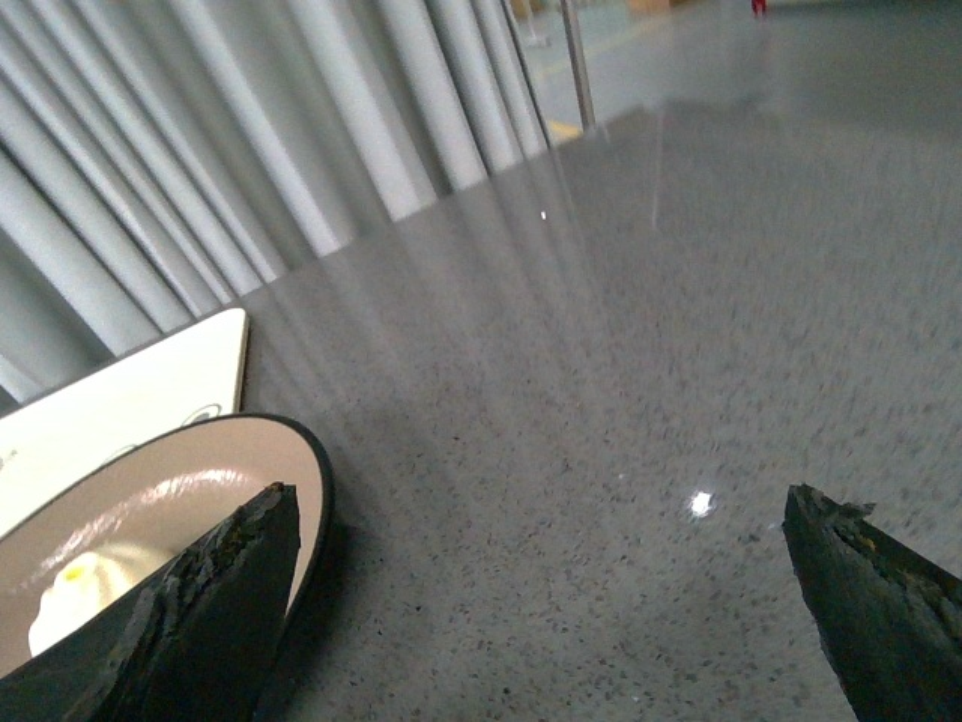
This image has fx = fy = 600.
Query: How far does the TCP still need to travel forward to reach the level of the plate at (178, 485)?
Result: 0.169 m
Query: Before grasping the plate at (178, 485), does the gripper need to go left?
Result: yes
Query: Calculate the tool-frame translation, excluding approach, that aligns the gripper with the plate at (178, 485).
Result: left 0.172 m / down 0.145 m
